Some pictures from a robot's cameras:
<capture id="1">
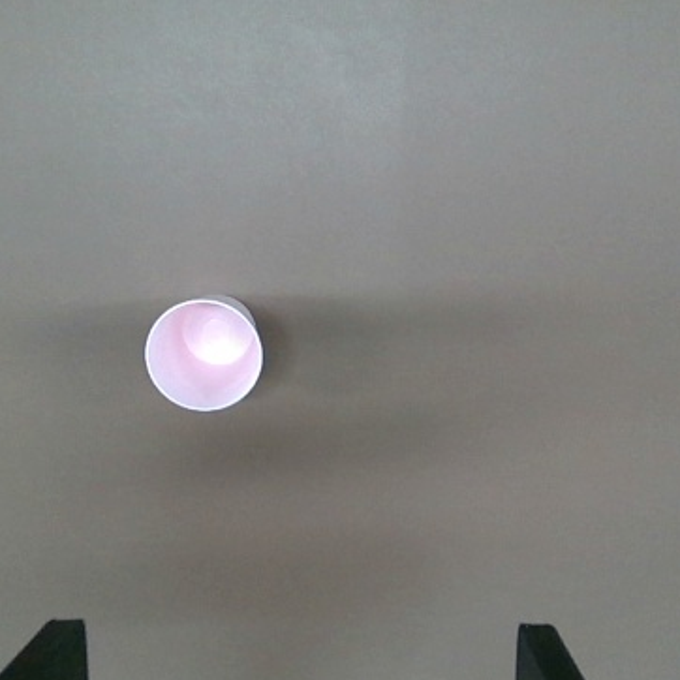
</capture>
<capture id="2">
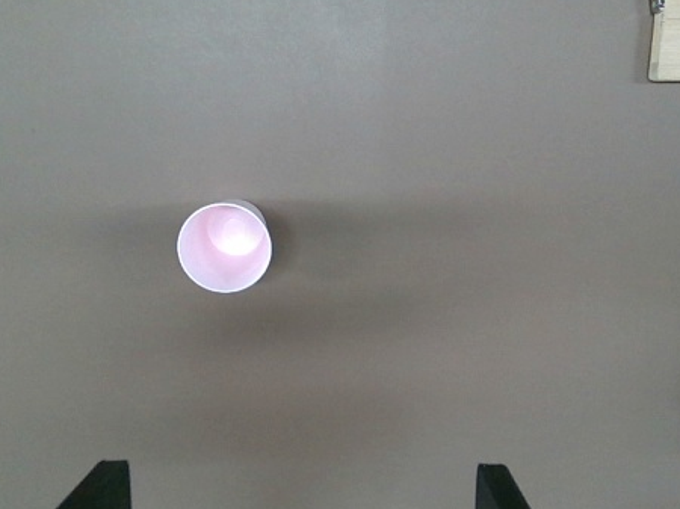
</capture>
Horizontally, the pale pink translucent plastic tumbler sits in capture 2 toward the left.
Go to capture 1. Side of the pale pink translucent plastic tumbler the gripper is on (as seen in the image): right
